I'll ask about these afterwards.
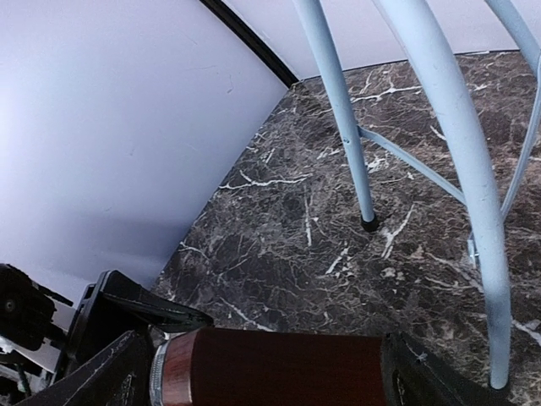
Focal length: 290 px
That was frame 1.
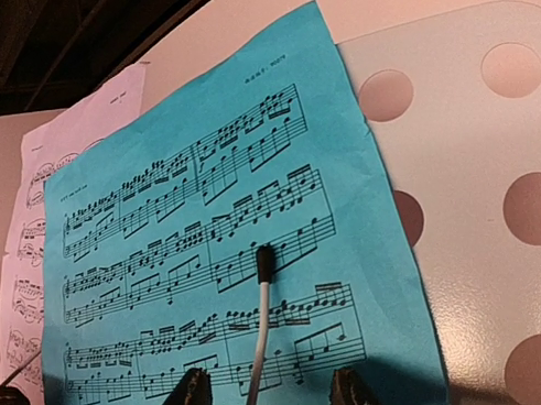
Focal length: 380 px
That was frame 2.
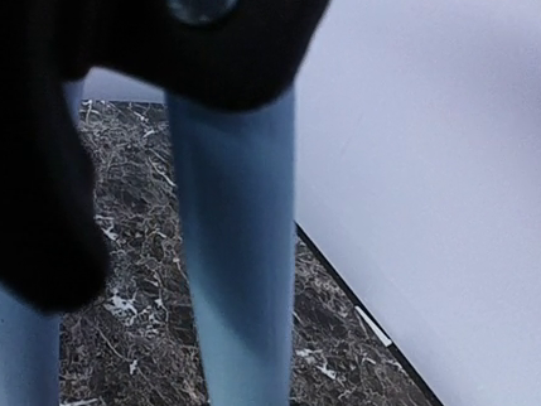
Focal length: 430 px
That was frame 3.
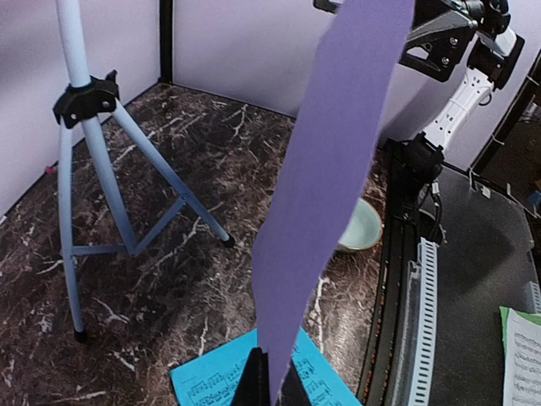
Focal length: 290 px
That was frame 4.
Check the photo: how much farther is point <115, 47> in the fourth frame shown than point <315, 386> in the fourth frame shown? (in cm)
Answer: 26.4 cm.
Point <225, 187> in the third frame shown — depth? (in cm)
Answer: 4.4 cm.
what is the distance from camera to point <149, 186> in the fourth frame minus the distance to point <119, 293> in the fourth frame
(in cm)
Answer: 14.7 cm.
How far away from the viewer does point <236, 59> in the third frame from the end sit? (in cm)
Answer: 15.9 cm.
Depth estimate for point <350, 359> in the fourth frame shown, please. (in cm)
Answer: 37.3 cm.
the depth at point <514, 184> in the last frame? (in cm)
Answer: 71.0 cm.
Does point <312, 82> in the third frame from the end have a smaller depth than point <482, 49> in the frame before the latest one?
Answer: Yes.
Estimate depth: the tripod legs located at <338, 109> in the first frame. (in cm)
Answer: 17.4 cm.
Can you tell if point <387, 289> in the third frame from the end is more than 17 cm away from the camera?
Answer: No.
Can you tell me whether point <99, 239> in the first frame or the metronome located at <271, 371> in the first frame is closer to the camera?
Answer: The metronome located at <271, 371> in the first frame.
